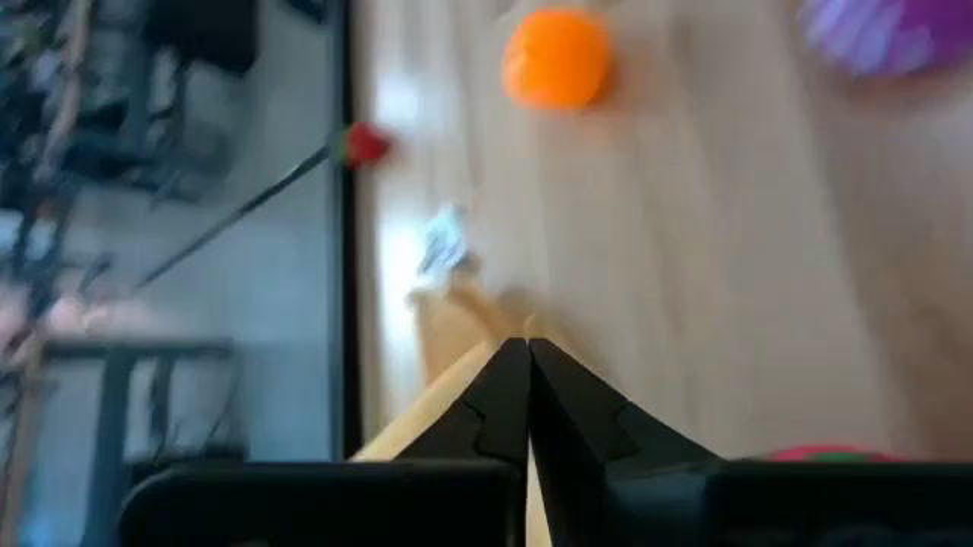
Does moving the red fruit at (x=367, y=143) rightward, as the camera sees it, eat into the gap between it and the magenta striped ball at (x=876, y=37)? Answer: yes
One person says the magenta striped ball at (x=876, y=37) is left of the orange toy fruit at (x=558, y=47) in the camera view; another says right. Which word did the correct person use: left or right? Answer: right
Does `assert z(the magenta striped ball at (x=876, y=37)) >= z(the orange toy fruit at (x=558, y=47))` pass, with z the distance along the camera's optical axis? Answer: no
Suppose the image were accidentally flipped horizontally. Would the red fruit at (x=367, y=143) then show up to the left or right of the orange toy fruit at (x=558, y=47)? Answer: right
